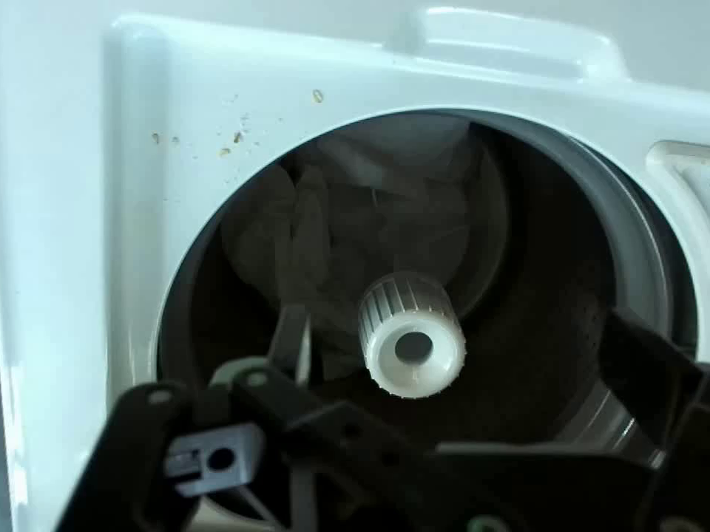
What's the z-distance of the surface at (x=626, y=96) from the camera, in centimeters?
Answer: 38.2 cm, roughly.
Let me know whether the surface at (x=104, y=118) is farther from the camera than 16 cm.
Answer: Yes
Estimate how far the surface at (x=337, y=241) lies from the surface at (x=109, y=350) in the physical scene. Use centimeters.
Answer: About 52.3 cm.
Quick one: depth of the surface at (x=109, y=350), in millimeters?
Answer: 422 mm.
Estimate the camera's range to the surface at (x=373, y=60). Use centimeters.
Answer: It's 36.1 cm away.
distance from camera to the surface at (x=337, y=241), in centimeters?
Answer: The depth is 90.7 cm.
